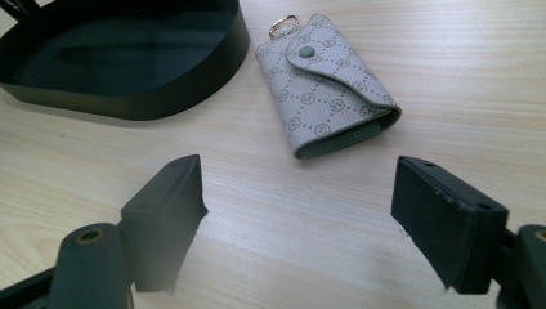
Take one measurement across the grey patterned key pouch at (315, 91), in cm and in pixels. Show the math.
Real size ≈ 6.0 cm
Edge pixels: (279, 112), (364, 64)
Size in pixels = √((364 − 279)² + (112 − 64)²) = 98 px
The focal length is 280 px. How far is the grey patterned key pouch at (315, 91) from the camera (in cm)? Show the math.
Distance from the camera = focal length × real size / size in pixels = 280 × 6.0 / 98 = 17.1 cm
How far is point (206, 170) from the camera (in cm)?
18.5
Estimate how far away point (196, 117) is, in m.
0.21
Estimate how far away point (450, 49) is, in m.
0.20
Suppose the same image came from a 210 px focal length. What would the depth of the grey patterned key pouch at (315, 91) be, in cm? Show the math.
Distance from the camera = focal length × real size / size in pixels = 210 × 6.0 / 98 = 12.9 cm
